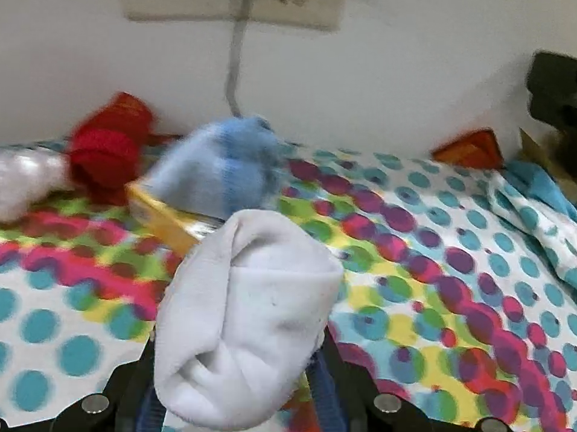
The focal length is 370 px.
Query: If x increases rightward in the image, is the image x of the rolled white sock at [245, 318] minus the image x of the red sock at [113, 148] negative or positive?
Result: positive
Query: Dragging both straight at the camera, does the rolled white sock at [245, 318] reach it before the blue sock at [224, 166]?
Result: yes
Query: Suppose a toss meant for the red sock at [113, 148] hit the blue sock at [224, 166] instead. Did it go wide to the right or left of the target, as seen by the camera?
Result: right
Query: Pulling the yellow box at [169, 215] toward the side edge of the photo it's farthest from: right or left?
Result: right
